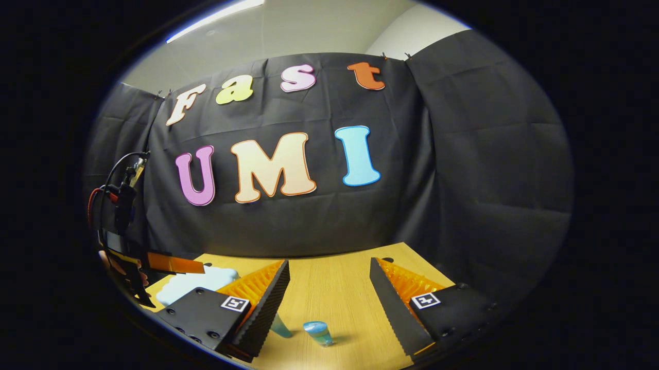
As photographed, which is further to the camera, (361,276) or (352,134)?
(352,134)

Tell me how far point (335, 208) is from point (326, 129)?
410 millimetres

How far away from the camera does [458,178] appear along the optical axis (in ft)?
1.916

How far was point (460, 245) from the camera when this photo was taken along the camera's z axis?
0.583 metres

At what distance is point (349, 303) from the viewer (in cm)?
38.4

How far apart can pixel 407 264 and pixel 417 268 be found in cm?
5.3

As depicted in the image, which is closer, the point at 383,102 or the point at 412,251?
the point at 412,251

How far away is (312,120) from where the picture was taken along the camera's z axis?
70.1 centimetres

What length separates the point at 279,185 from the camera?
0.682 m

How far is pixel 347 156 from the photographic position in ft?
2.293

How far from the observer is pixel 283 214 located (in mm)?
683

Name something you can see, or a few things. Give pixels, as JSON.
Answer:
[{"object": "suitcase", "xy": [198, 281]}, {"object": "small blue-capped bottle", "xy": [318, 332]}]

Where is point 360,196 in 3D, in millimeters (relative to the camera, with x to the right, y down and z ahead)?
(137, 29, 700)

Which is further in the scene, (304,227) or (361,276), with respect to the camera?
(304,227)

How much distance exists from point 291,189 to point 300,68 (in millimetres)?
827

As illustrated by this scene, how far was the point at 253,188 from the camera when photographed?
668 mm

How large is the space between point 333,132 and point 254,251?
74.8 centimetres

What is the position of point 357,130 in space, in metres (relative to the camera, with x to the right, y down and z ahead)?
(0.129, -0.315, 0.701)
